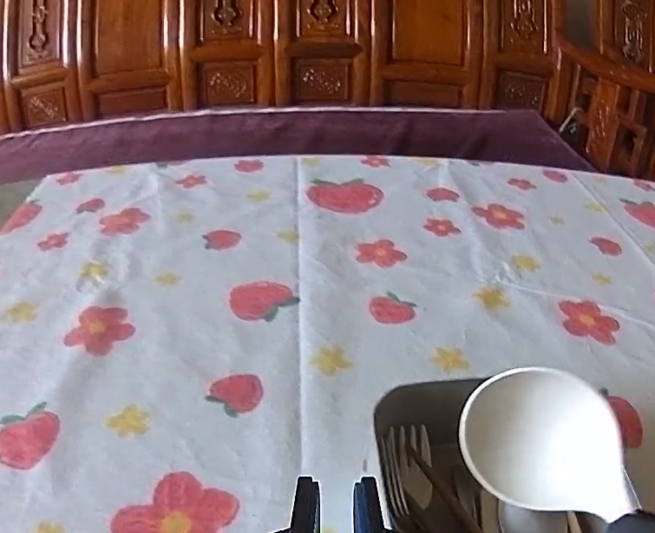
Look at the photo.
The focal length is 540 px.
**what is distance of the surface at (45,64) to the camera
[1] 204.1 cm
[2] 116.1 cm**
2

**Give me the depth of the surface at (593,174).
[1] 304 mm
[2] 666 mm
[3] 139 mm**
2

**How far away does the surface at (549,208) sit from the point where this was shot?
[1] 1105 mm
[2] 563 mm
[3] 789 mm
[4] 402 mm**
2

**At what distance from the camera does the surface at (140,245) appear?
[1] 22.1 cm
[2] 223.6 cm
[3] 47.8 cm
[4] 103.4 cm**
3

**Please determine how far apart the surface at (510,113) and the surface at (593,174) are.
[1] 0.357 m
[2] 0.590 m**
2

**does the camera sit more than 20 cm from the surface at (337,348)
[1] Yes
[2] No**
1

